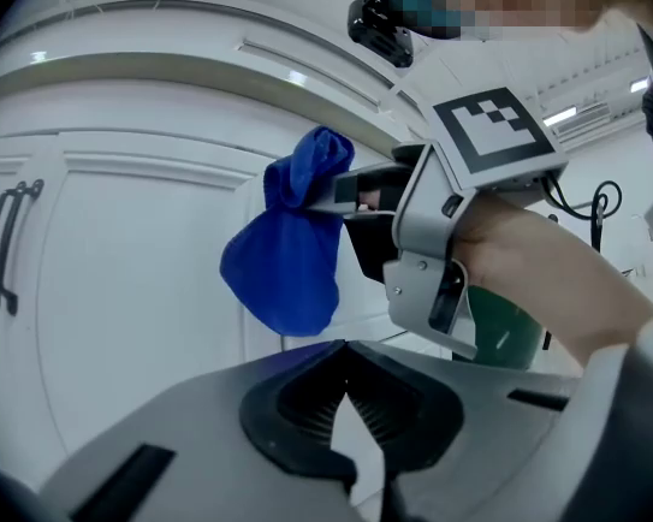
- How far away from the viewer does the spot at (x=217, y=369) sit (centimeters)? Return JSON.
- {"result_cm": 14.2}
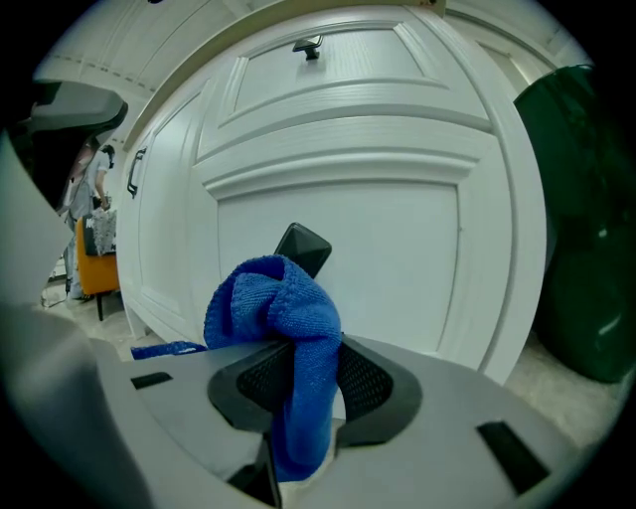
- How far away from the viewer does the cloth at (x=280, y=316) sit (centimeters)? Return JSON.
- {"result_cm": 7.4}
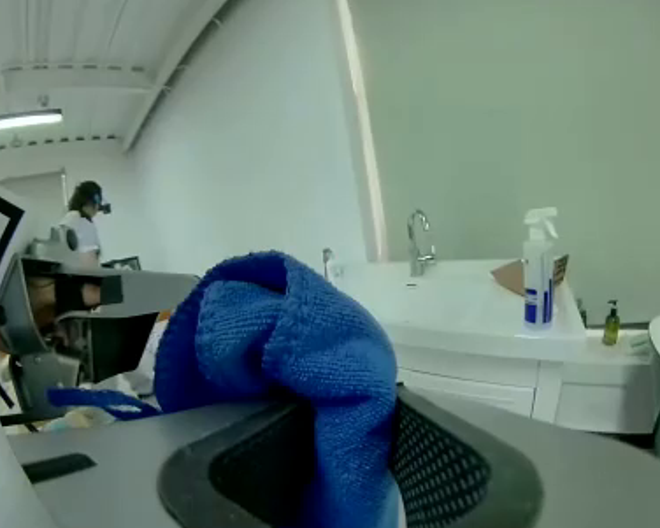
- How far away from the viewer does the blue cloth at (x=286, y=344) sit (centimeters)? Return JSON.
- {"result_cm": 8.4}
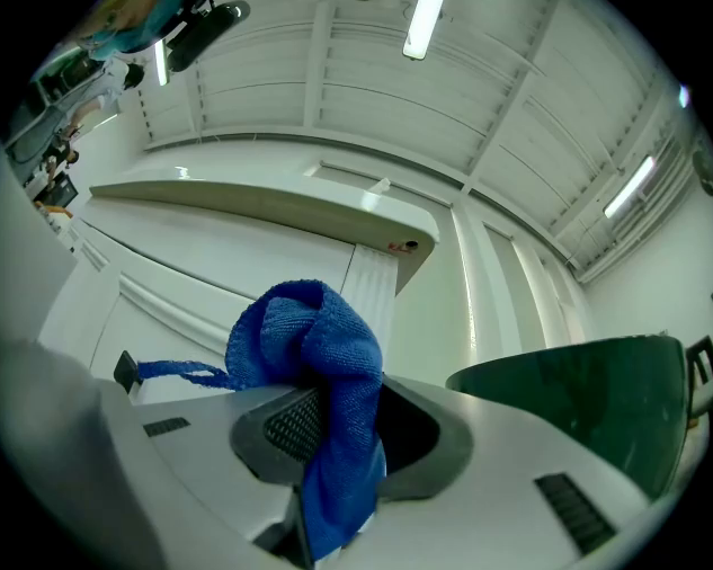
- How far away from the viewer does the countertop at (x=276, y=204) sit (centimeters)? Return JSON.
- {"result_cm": 16.5}
